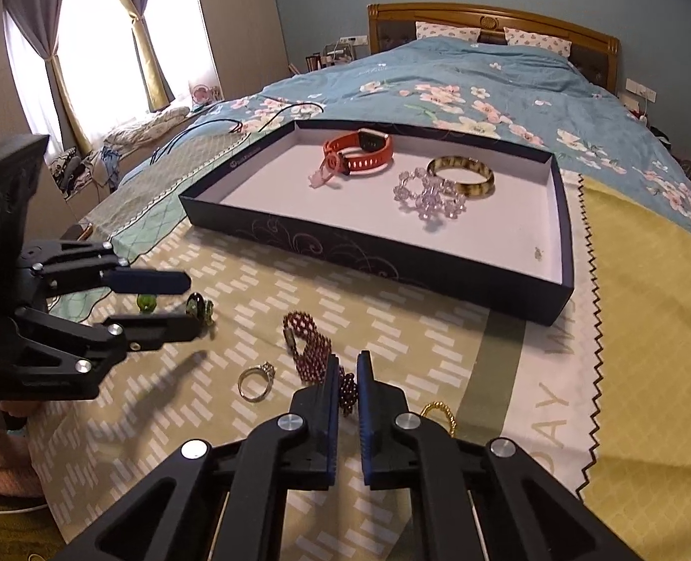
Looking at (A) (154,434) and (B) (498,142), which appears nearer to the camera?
(A) (154,434)

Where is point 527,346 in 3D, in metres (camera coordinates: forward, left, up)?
(0.139, -0.095, -0.034)

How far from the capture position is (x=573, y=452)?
9.4 centimetres

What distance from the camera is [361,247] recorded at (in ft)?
0.57

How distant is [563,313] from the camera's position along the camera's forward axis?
14.7 cm

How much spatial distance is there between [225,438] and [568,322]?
0.19 metres

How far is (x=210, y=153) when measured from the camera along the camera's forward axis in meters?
0.40

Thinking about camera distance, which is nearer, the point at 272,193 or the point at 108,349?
the point at 108,349

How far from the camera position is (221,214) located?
221 millimetres

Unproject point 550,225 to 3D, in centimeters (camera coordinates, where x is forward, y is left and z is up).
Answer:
(19.8, -15.8, 4.3)

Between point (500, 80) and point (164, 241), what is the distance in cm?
131.7

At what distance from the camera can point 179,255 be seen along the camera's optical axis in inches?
9.03

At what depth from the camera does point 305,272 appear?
0.20 meters

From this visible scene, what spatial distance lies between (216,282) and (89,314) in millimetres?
132

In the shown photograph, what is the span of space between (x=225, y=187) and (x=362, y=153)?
0.479 ft

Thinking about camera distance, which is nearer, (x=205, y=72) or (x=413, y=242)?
(x=413, y=242)

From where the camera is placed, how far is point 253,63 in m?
2.11

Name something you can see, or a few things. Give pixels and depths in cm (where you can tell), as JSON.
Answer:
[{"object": "orange watch", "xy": [359, 151]}, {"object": "crystal bracelet", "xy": [429, 197]}, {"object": "gold stone ring", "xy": [254, 382]}, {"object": "dark blue tray", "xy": [394, 256], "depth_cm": 16.6}, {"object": "tortoiseshell bangle", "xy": [461, 177]}, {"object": "dark red beaded bracelet", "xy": [310, 349]}]
